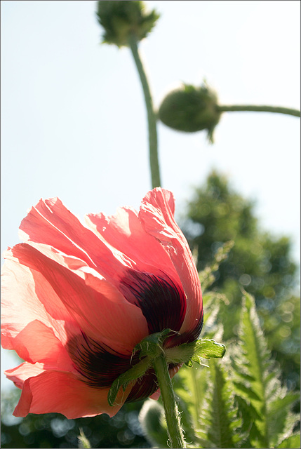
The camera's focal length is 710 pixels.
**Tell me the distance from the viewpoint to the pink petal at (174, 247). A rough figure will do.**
That's 0.29 metres.

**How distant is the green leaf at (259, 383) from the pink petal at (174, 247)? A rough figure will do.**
Estimated: 0.13 metres.

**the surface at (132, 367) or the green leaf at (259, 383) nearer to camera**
The nearer one is the surface at (132, 367).

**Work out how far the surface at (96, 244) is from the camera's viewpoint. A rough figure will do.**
The camera is 0.29 metres from the surface at (96, 244).

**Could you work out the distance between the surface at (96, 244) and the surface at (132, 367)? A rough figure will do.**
About 0.05 metres.

